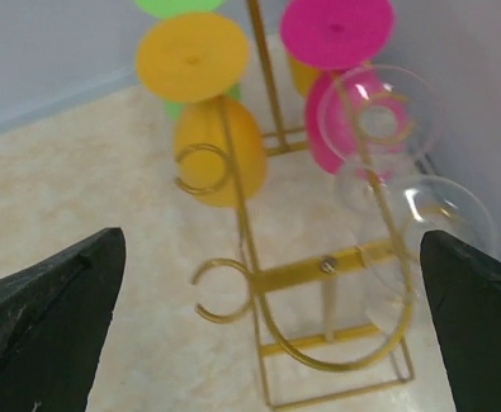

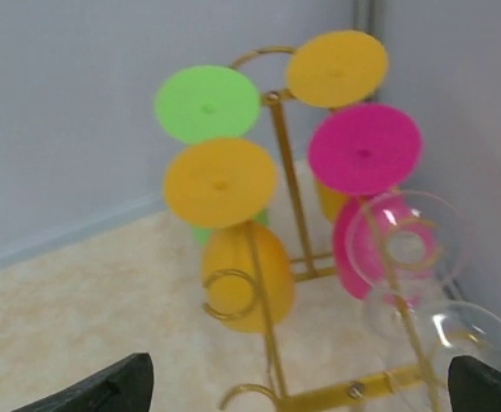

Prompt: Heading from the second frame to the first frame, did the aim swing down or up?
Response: down

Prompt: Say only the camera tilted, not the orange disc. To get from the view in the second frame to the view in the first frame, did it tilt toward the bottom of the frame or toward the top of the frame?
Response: toward the bottom of the frame

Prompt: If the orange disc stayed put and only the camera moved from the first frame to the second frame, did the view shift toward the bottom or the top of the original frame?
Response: the top

